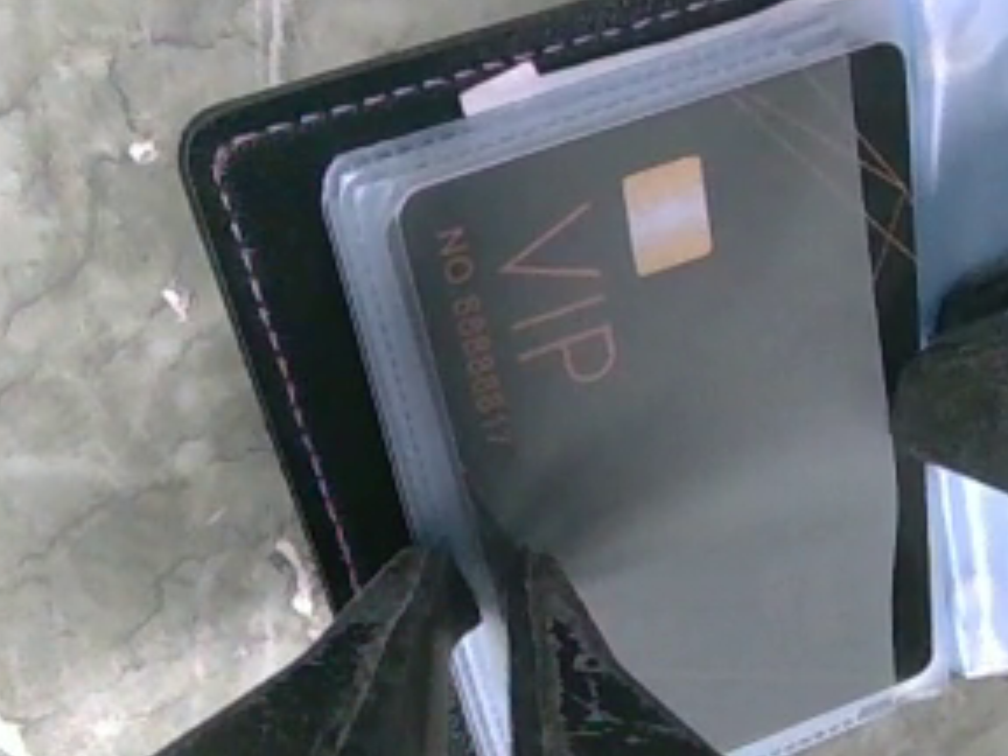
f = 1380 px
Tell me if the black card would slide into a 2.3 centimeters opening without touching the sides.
No
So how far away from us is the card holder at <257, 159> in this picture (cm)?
12.6 centimeters
